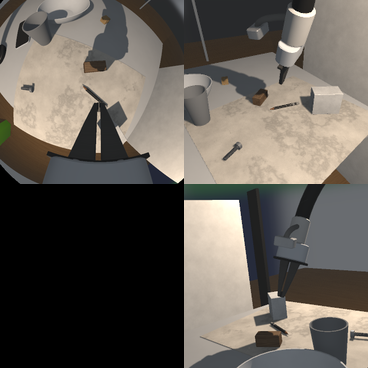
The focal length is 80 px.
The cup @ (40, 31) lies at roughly 12.0 cm from the camera.
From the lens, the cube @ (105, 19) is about 20.3 cm away.
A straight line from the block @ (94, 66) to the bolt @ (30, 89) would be 20.7 cm long.
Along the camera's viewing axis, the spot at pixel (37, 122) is 22.3 cm out.
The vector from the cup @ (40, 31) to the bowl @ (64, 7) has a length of 21.7 cm.
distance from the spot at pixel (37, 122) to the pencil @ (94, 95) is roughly 22.6 cm
